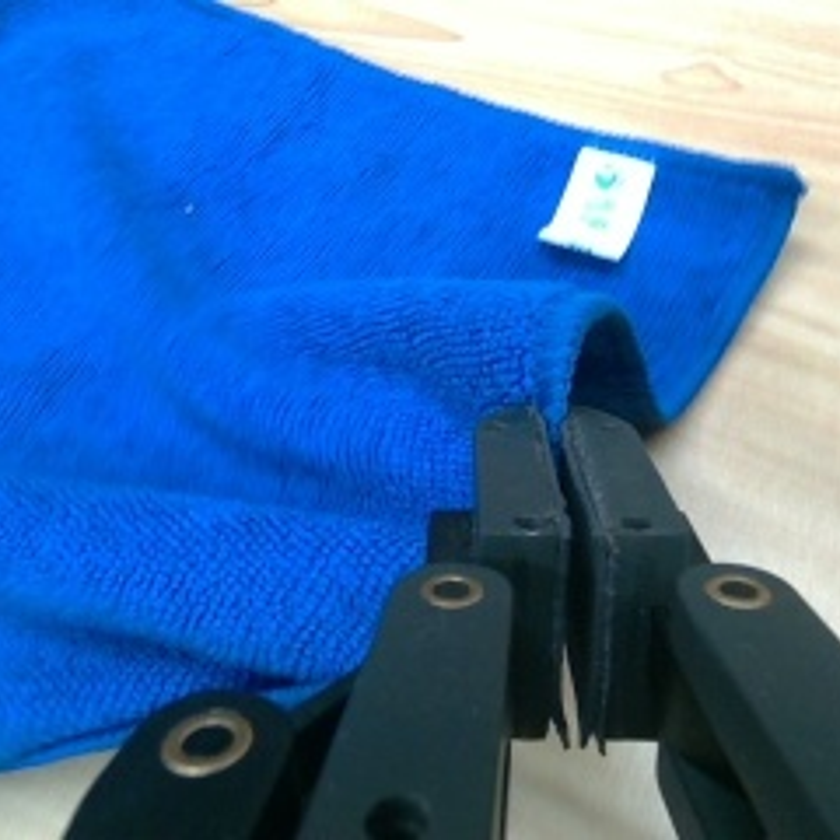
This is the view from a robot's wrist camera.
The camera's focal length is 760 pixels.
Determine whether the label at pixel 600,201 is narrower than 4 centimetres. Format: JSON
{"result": true}
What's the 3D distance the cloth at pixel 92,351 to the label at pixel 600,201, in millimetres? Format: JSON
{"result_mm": 135}
